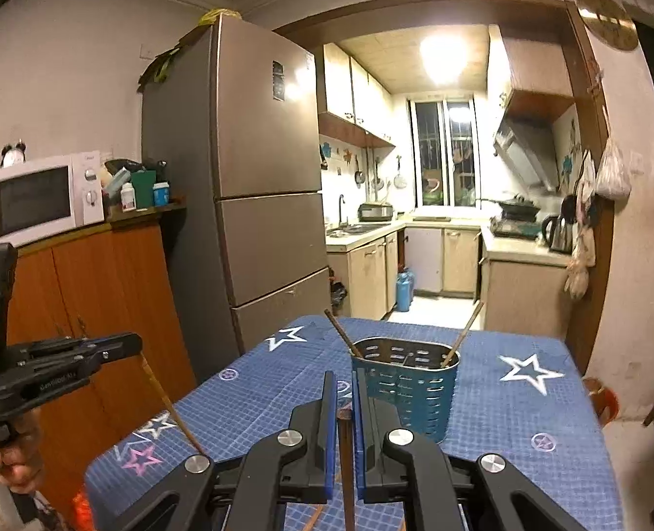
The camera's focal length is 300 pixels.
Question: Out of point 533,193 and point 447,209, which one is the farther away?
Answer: Point 447,209.

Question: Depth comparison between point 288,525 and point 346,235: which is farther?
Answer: Point 346,235.

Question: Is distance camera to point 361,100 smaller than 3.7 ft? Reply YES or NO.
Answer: NO.

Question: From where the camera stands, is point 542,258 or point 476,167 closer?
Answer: Point 542,258.

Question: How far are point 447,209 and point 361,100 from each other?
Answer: 5.4 ft.

